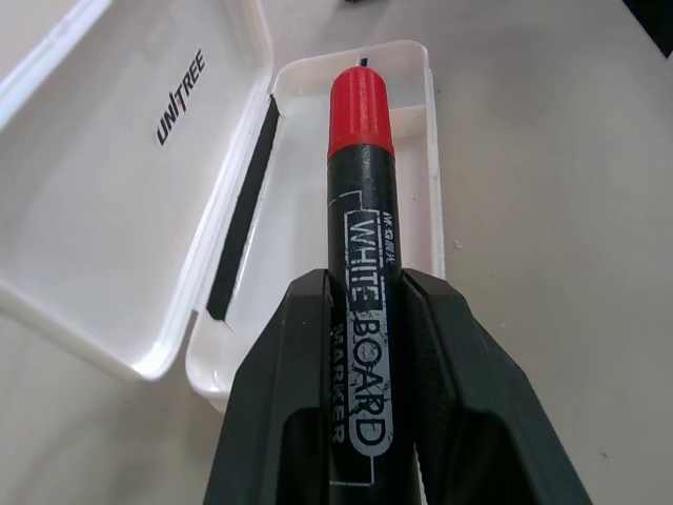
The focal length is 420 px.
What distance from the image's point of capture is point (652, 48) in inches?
9.13

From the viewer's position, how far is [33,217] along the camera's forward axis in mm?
106

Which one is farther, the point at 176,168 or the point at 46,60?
the point at 176,168

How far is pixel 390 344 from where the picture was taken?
0.080 m

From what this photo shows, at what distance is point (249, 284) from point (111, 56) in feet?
0.333

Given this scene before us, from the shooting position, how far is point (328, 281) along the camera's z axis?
91mm

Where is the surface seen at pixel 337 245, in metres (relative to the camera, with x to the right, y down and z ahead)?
(0.000, -0.002, 0.095)

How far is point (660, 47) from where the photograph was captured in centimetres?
22.9

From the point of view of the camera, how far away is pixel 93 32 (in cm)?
12.5

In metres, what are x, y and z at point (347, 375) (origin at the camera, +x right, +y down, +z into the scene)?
(0.002, 0.023, 0.078)

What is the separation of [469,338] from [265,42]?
0.742 ft

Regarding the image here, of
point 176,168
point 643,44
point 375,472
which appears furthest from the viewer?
point 643,44

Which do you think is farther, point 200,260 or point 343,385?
point 200,260

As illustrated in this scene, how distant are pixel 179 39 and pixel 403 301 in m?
0.153

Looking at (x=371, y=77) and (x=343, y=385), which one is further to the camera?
(x=371, y=77)

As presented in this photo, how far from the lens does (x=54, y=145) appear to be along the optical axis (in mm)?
112

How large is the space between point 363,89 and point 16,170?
0.092 m

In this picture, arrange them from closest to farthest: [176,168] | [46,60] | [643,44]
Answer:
[46,60] → [176,168] → [643,44]

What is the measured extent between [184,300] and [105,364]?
0.037 m

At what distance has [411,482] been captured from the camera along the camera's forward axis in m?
0.072

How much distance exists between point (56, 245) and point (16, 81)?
0.042m

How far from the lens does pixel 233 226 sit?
19.3cm

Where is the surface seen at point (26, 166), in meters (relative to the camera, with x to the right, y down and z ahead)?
(-0.078, -0.022, 0.104)
